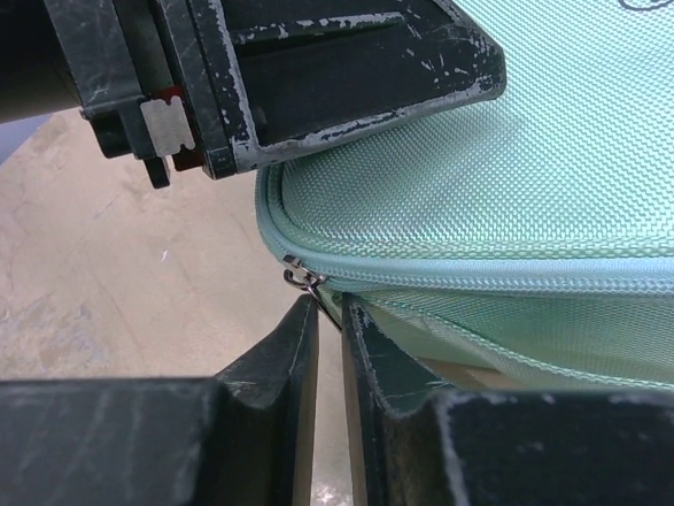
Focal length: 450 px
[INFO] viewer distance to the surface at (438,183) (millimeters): 119
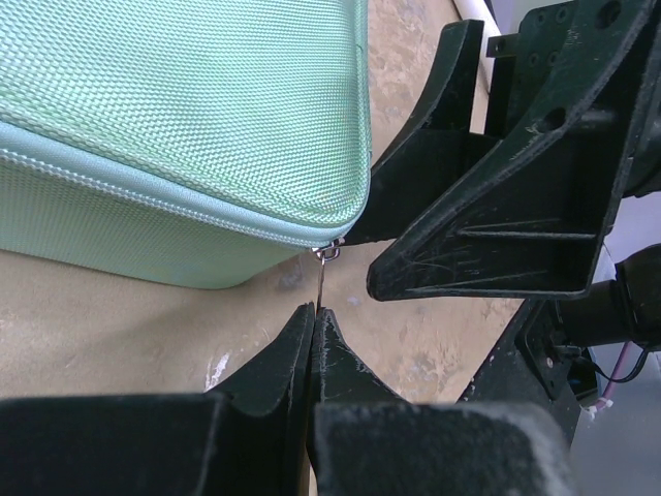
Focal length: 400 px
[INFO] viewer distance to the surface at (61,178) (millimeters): 92
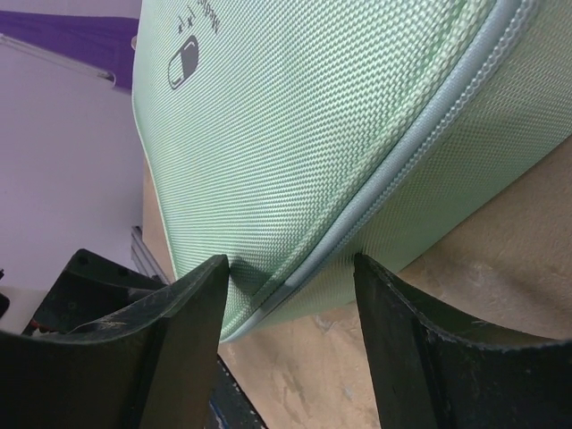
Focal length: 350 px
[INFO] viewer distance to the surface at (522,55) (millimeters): 77
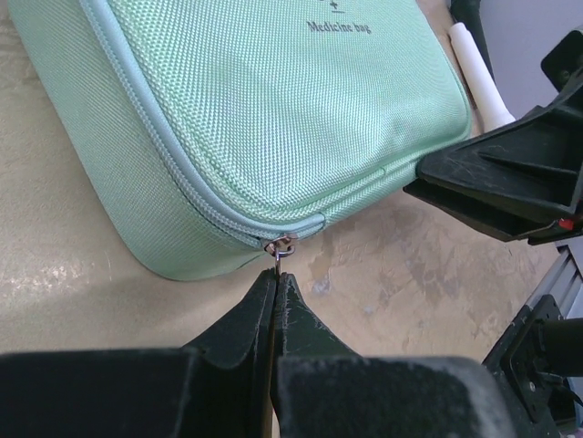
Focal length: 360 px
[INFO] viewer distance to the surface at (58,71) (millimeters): 146
